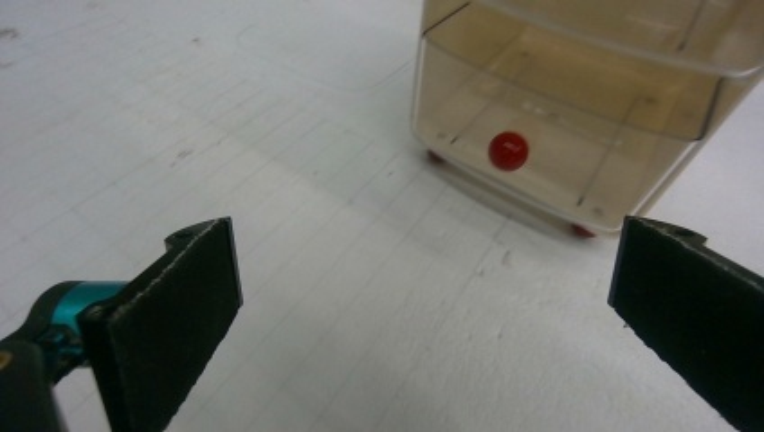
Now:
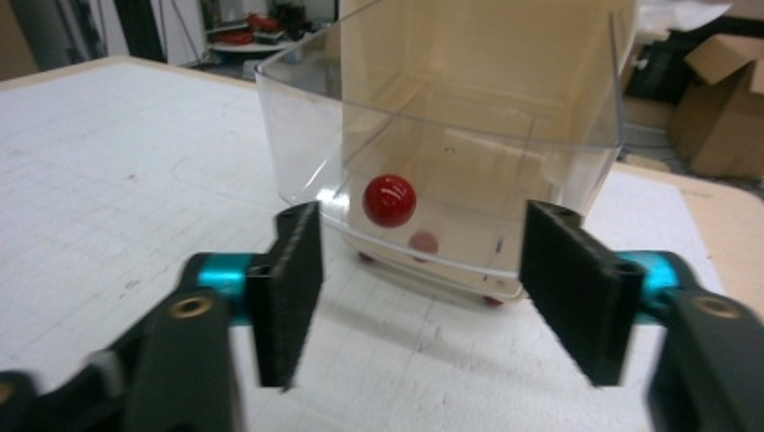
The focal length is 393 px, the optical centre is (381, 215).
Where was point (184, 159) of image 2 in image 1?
[252, 25]
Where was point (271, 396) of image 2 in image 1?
[307, 293]
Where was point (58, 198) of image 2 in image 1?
[125, 57]
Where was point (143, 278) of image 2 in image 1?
[195, 148]
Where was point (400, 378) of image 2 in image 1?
[453, 301]
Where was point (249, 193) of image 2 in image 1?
[315, 69]
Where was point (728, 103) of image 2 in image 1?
out of view
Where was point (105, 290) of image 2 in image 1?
[158, 156]
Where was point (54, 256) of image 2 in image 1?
[116, 115]
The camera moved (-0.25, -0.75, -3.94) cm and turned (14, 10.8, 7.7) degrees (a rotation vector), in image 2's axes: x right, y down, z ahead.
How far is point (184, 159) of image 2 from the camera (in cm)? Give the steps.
Match in image 1: (252, 25)
Lens distortion: small
With the camera's turn undone = (252, 25) rotated by (-14, -10.8, -7.7) degrees = (159, 145)
Parallax in x = 159 − 184 = -25 px
Pixels from centre = 159 − 381 = -222 px
Depth = (focal length × move right − pixels from centre × move ahead) / parallax = (393 × (-0.25) − (-222) × (-3.94)) / (-25) = (-98.25 − 874.68) / (-25) = -972.93 / (-25) = 38.9 cm
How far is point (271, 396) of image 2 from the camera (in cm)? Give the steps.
Match in image 1: (307, 293)
Lens distortion: small
With the camera's turn undone = (307, 293) rotated by (-14, -10.8, -7.7) degrees = (236, 424)
Parallax in x = 236 − 271 = -35 px
Pixels from centre = 236 − 381 = -145 px
Depth = (focal length × move right − pixels from centre × move ahead) / parallax = (393 × (-0.25) − (-145) × (-3.94)) / (-35) = (-98.25 − 571.3) / (-35) = -669.55 / (-35) = 19.1 cm
